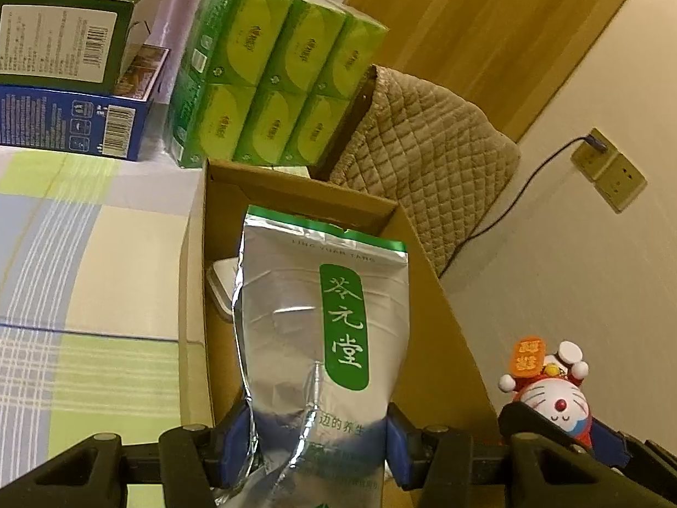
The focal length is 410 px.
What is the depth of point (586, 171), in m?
0.654
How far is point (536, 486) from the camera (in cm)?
7.0
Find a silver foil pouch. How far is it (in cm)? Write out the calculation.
Position in the image: (320, 294)
Opposite edges: (240, 363), (399, 367)
Apparent span = √((399 − 240)² + (367 − 363)²) = 159 px
Actual span ≈ 5.8 cm
Depth = focal length × actual span ÷ apparent span = 410 × 5.8 ÷ 159 = 15.0 cm
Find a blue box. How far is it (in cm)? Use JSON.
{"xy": [33, 118], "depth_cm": 38.6}
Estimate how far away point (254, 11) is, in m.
0.376
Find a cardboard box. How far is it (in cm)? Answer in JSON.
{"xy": [61, 26], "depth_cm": 30.7}
